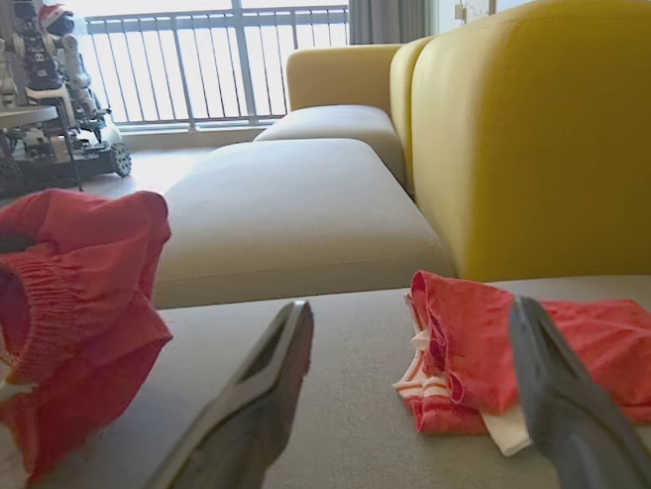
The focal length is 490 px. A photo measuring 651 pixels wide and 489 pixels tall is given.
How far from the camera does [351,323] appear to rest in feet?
1.480

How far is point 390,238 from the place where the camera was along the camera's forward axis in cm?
78.1

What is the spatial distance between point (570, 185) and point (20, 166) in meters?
3.002

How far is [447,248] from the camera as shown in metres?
0.791

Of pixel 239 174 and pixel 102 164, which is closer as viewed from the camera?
pixel 239 174

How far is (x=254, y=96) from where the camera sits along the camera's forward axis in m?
4.003

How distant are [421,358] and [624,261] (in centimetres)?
42.1

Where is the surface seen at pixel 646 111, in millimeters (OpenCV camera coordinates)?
(399, -166, 561)

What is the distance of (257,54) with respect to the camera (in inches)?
152.84

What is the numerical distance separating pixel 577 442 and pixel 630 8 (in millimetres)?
673

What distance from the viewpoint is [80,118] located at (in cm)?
295.4

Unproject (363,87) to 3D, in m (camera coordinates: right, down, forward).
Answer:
(0.214, -0.877, 2.761)

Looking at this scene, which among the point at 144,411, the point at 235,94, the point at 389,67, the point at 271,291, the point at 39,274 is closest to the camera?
the point at 39,274

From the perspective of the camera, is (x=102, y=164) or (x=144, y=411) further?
(x=102, y=164)

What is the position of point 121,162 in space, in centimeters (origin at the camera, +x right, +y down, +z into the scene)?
(-120.1, -49.1, 314.7)

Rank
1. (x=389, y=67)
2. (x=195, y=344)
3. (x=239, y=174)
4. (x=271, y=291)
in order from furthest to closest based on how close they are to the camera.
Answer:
(x=389, y=67) > (x=239, y=174) > (x=271, y=291) > (x=195, y=344)

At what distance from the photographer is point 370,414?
33.6cm

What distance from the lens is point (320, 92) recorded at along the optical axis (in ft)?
9.437

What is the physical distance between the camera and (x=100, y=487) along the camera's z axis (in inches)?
12.21

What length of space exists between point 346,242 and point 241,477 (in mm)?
701

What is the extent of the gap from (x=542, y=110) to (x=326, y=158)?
77.3cm

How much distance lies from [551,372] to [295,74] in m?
3.013

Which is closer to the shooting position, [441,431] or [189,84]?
[441,431]
